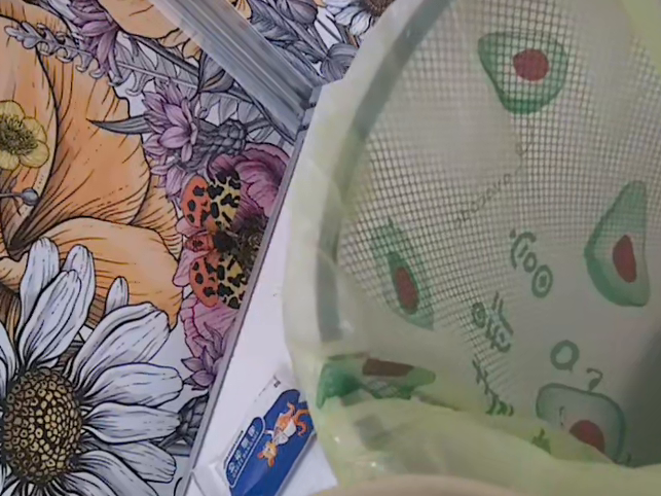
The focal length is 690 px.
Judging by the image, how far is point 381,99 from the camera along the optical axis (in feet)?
0.905

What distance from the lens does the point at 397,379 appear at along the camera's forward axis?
0.223 metres

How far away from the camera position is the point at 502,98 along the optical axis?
0.979ft

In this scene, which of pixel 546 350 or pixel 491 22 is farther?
pixel 546 350

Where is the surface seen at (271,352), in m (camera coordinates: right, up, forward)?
(-0.054, -0.099, 0.671)

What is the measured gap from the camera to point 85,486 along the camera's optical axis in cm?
67.7

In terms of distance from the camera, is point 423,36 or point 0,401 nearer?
point 423,36

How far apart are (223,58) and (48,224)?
0.275 meters

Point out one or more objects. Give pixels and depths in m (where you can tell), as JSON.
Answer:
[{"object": "mesh bin", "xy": [545, 84]}, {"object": "blue packet", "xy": [263, 454], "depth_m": 0.588}]

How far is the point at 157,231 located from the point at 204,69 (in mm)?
183

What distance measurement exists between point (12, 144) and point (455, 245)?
50.1 centimetres

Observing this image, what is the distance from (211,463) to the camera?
0.642m

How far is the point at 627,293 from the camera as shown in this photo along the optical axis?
0.354 metres

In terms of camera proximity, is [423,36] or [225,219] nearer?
[423,36]

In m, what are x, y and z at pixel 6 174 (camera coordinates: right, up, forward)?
(-0.283, 0.053, 0.662)

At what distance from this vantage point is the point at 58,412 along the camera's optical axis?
0.665 m

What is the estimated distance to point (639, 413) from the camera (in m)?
0.339

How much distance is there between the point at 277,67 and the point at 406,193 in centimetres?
60.0
